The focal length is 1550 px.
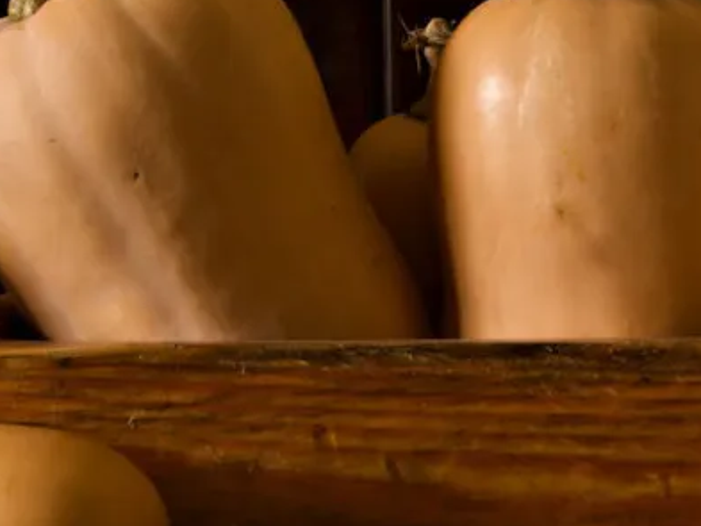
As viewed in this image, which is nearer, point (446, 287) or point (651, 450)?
point (651, 450)

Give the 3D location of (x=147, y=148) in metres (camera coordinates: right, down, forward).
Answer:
(-0.08, -0.05, 0.64)

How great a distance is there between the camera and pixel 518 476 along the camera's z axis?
0.59 m

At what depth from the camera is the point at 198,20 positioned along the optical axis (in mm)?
656

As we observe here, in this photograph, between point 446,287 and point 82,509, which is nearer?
point 82,509

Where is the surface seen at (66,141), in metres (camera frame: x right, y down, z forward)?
(-0.11, -0.05, 0.64)

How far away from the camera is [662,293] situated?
2.05ft

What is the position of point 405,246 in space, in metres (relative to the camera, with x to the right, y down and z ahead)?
(0.03, -0.01, 0.76)

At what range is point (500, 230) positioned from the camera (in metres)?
0.65

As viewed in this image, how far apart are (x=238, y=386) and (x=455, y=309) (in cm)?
13

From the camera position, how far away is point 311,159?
68cm

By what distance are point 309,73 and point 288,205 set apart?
0.07 m

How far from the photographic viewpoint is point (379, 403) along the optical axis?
594mm

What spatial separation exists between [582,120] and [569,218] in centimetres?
4

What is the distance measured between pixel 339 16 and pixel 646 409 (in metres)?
0.41

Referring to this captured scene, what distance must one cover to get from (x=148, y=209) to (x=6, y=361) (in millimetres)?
85

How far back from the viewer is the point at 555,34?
24.7 inches

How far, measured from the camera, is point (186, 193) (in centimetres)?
65

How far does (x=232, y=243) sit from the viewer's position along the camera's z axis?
25.8 inches

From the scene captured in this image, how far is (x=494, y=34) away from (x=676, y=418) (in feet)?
0.59

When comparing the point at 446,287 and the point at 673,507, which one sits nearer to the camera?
the point at 673,507
